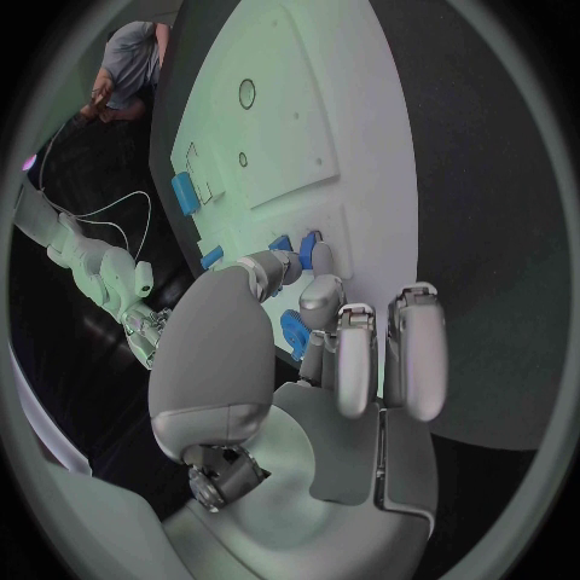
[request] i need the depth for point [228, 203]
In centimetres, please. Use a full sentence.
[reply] Point [228, 203] is at a depth of 20.2 centimetres.
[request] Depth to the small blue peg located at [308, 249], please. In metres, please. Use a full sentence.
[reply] The z-distance from the camera to the small blue peg located at [308, 249] is 0.124 metres.
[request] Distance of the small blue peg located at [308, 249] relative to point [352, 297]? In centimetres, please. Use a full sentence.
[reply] A string stretched from point [352, 297] to the small blue peg located at [308, 249] would measure 6.0 centimetres.
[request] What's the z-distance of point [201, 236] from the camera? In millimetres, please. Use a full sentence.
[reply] From the viewpoint of this photo, point [201, 236] is 318 millimetres away.
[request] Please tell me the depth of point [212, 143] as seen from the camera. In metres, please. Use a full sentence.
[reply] The estimated depth of point [212, 143] from the camera is 0.158 metres.
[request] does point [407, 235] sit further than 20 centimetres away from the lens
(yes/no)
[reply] No.
